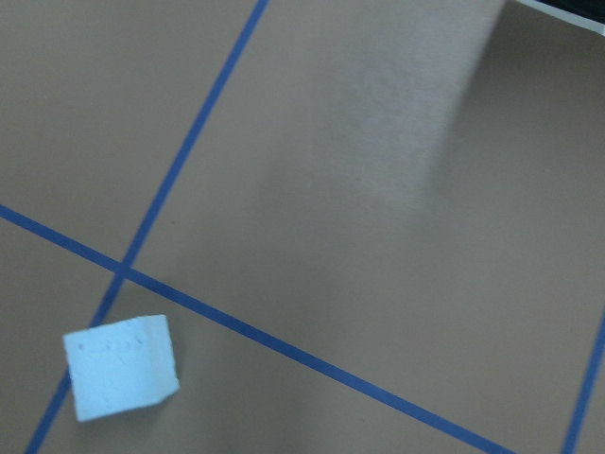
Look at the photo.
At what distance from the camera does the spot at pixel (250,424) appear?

It's 0.361 m away.

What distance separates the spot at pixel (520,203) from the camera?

0.390 m.

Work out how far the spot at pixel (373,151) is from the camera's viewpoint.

The depth is 0.397 m.

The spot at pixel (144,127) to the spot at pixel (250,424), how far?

It comes to 0.276 m.

